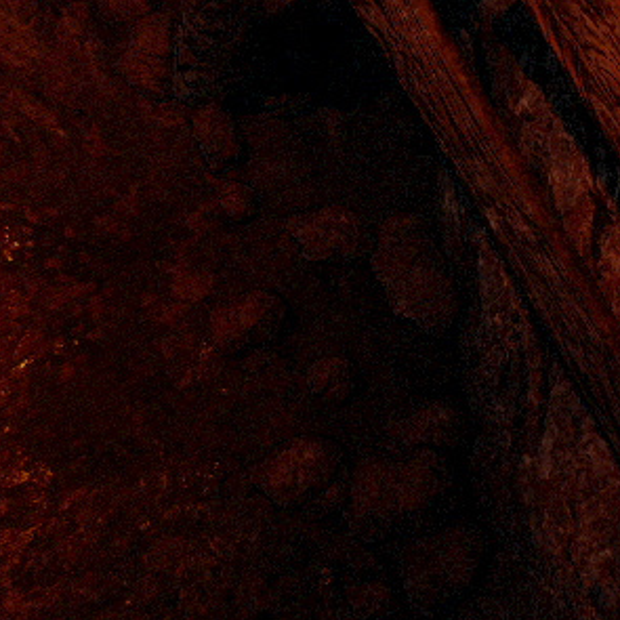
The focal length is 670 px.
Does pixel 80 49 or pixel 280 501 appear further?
pixel 80 49

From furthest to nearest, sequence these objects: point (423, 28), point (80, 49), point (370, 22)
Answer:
point (80, 49), point (370, 22), point (423, 28)

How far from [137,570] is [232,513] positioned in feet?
1.01

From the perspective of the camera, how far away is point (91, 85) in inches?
97.9

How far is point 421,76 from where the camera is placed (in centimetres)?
185

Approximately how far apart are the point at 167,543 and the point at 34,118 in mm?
1446

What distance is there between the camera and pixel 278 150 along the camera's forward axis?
2691 mm

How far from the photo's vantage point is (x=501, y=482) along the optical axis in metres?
2.55

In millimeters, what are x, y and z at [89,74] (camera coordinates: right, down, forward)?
(-785, -870, 2488)

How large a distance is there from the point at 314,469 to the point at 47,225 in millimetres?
1162

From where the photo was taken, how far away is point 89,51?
252 cm

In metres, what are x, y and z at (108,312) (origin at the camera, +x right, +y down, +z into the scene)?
(-0.63, -0.02, 2.31)

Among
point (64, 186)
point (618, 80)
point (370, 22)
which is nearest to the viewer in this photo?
point (618, 80)

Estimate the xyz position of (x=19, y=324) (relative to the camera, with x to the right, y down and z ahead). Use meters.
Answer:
(-0.84, 0.02, 2.18)

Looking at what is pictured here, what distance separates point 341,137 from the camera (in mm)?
2778

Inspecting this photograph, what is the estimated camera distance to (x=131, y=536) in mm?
2266

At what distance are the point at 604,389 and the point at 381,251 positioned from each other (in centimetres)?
108

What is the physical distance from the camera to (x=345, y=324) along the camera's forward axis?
263 centimetres

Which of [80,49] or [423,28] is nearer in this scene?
[423,28]

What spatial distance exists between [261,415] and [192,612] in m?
0.61

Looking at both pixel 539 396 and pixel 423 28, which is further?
pixel 539 396

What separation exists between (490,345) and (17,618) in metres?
1.72

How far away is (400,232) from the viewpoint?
2.67 metres
